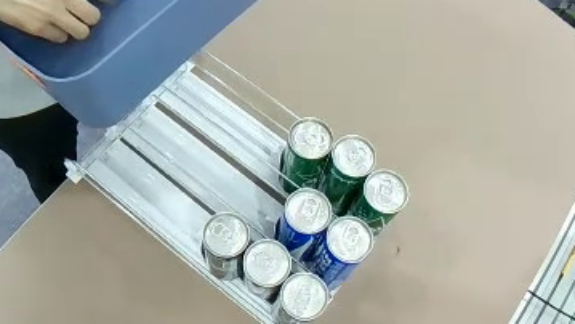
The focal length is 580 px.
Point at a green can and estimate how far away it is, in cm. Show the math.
Position in the image: (309, 141)
Edge pixels: (284, 150), (325, 164)
Span in pixels = sqrt((325 - 284)^2 + (164 - 150)^2) = 43 px
Actual span ≈ 4.9 cm
Distance = focal length * actual span / span in pixels = 580 * 4.9 / 43 = 66.1 cm
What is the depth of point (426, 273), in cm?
73.7
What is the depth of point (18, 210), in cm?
170.4
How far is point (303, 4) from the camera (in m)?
0.875
